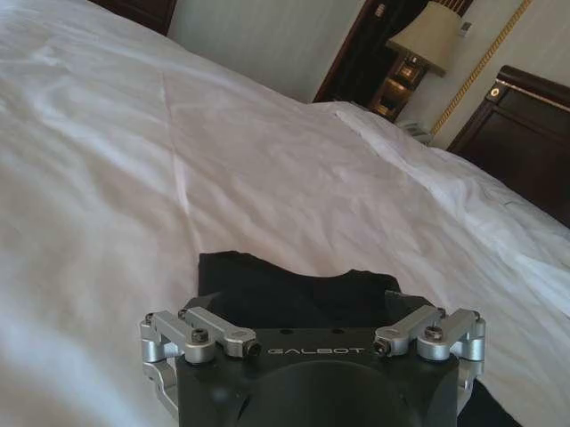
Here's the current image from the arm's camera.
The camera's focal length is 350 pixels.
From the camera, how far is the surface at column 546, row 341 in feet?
2.0 feet.
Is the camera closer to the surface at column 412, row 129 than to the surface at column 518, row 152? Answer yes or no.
No.
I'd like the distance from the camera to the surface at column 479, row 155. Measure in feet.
6.6 feet.
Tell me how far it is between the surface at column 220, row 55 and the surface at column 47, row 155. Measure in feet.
9.8 feet.
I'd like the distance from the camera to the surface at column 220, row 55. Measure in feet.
10.0 feet.
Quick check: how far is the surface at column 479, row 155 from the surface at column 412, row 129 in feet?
1.4 feet.
